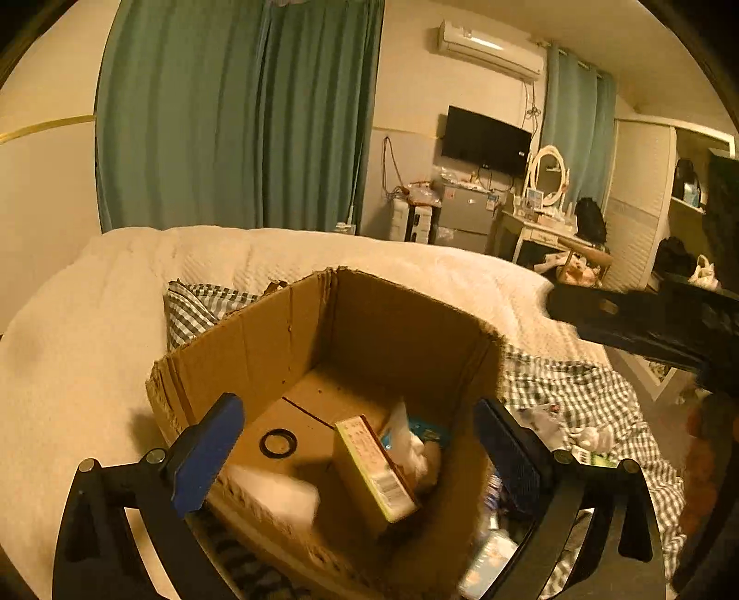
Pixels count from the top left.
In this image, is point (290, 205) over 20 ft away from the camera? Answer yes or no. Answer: No.
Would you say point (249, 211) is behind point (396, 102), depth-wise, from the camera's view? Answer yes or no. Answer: Yes.
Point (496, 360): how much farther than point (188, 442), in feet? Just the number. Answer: 0.6
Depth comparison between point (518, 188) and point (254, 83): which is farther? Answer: point (518, 188)
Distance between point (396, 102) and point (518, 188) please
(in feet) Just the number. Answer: 3.9
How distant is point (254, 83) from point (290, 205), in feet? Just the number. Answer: 3.7
